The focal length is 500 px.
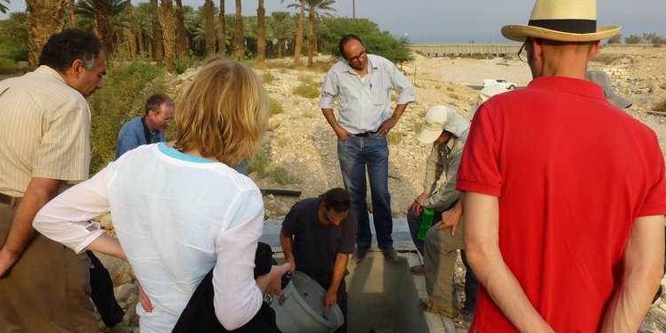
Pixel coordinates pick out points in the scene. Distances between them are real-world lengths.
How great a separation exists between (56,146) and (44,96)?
9.0 inches

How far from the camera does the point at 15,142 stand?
87.8 inches

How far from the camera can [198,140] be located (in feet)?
5.02

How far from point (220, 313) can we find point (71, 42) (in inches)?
66.5

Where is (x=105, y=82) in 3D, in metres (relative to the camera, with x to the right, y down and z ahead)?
(-3.75, -1.39, 8.47)

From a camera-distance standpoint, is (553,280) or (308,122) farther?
(308,122)

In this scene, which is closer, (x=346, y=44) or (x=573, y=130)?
(x=573, y=130)

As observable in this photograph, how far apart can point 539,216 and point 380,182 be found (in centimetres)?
323

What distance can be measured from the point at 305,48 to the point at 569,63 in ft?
158

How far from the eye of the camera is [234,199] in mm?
1447

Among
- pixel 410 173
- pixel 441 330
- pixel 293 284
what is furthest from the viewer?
pixel 410 173

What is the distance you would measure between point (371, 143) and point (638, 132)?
333cm

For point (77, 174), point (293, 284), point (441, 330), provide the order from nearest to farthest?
1. point (77, 174)
2. point (441, 330)
3. point (293, 284)

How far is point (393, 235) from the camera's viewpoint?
17.2 ft

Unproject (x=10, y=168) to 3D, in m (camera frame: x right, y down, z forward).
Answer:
(-1.44, 0.01, 2.29)

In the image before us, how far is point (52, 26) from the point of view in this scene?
6.27 m

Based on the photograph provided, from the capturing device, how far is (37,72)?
2391mm

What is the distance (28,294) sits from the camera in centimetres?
237

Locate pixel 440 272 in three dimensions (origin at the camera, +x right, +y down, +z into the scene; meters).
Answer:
(0.77, 0.75, 3.55)

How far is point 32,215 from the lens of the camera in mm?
2195

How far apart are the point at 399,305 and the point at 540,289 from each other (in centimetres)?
374

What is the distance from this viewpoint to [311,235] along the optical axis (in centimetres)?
420
